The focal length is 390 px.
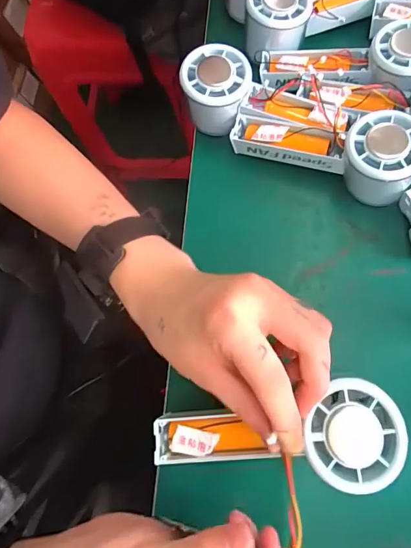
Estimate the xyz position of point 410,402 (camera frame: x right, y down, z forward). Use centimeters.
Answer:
(14.8, 8.7, 28.7)

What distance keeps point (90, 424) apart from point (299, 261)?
225 millimetres

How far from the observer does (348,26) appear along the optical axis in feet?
1.12

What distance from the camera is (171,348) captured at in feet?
0.84

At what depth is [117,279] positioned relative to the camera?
286mm

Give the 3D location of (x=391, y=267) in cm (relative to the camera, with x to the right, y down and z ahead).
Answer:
(14.9, -0.9, 30.1)

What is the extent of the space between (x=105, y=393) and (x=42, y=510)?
0.293ft

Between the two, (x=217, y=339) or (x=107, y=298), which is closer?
(x=217, y=339)

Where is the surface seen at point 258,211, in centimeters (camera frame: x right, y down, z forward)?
(4.9, -6.0, 34.5)

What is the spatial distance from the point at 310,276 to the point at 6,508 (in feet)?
0.82

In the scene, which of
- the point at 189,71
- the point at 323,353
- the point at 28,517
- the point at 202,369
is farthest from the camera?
the point at 28,517

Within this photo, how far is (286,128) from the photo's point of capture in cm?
30.3

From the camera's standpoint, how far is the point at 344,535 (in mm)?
278

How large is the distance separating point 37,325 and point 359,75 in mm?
342

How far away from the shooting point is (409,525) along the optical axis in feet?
0.91

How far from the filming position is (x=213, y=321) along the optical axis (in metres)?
0.22

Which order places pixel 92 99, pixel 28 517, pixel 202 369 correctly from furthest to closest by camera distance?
pixel 92 99, pixel 28 517, pixel 202 369

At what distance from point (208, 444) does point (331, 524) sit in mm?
96

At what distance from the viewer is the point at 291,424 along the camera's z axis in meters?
0.22

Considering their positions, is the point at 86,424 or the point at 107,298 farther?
the point at 86,424

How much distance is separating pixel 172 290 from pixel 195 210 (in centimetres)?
13.3

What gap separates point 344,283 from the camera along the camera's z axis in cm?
30.9

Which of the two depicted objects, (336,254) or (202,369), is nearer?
(202,369)
